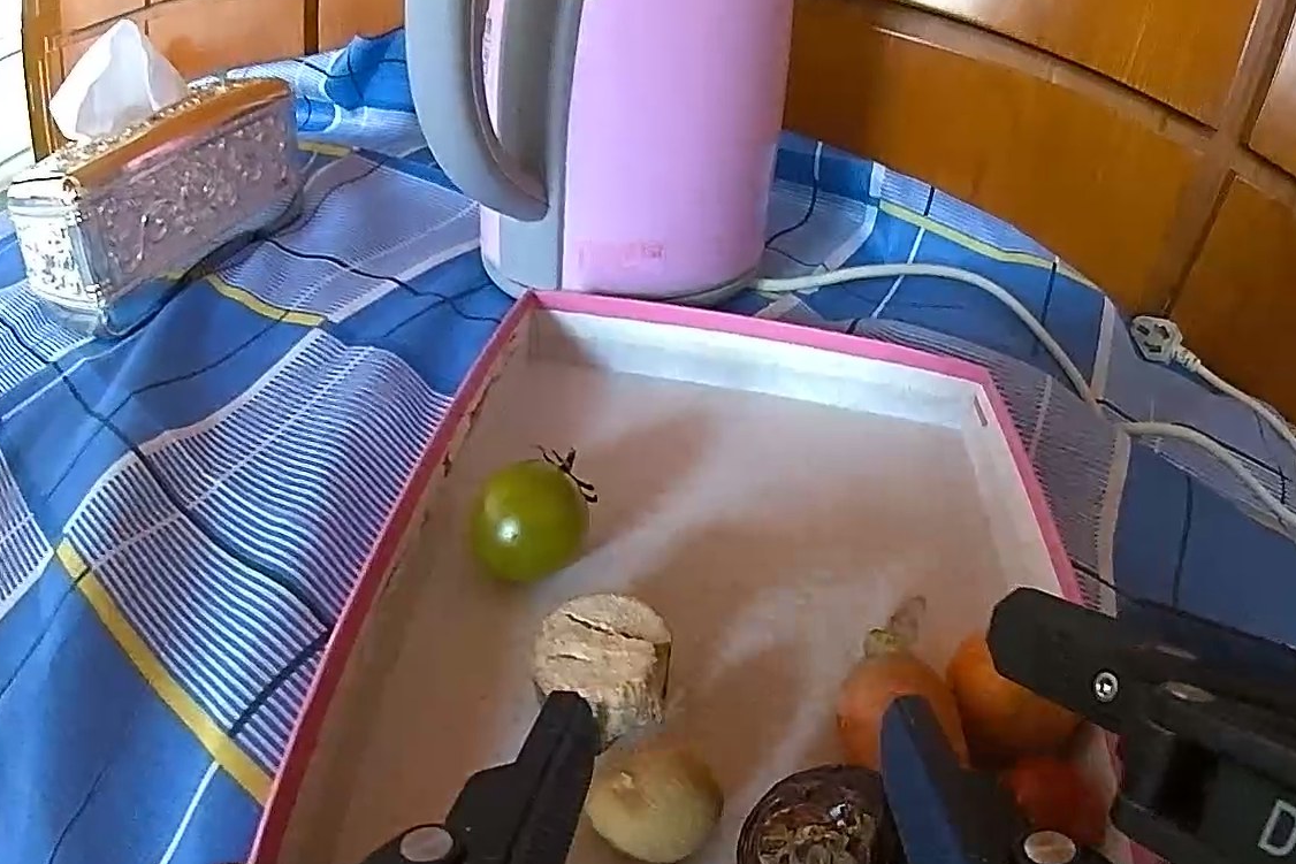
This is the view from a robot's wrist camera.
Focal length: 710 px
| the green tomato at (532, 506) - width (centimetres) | 3 |
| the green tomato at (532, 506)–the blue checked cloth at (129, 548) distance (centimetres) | 14 |
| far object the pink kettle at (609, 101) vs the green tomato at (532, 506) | pink kettle |
